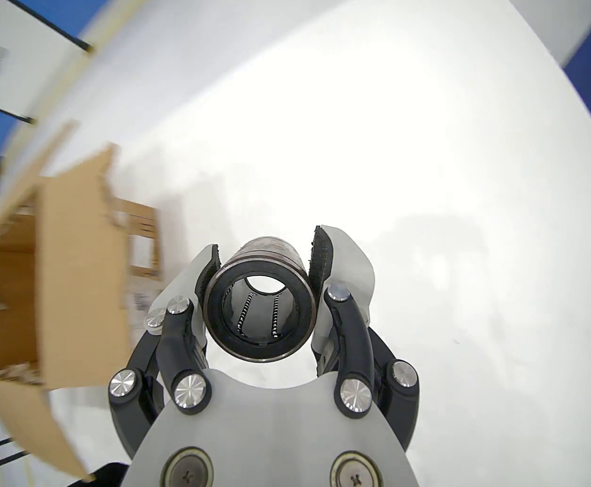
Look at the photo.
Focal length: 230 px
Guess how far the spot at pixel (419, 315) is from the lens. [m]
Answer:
about 0.226 m
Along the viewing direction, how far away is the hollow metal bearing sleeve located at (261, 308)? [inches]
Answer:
about 4.6 in
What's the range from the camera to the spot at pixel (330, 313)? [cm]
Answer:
about 8.1 cm
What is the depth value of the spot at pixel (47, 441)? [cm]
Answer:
about 18.8 cm
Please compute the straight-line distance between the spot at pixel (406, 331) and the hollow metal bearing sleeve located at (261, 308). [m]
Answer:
about 0.179 m
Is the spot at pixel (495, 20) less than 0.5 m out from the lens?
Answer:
yes
